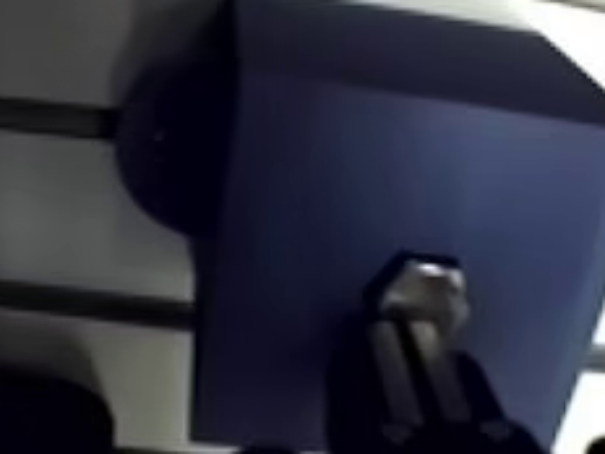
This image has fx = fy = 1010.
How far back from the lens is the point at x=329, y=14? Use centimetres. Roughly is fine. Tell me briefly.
The point at x=329, y=14 lies at roughly 21cm from the camera.
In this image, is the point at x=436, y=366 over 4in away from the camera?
yes
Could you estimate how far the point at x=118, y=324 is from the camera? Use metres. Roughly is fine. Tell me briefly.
The estimated depth of the point at x=118, y=324 from the camera is 0.26m.
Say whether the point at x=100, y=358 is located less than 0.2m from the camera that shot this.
no
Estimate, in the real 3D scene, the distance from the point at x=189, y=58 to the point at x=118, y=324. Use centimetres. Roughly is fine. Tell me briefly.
The straight-line distance between the point at x=189, y=58 and the point at x=118, y=324 is 7cm.
